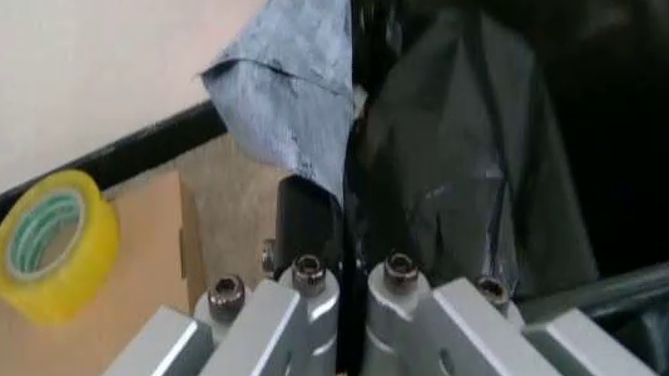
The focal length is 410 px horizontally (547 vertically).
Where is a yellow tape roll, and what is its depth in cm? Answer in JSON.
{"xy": [58, 281], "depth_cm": 39.5}
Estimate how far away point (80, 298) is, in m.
0.413
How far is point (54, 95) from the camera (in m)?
0.486
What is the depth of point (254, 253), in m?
0.487
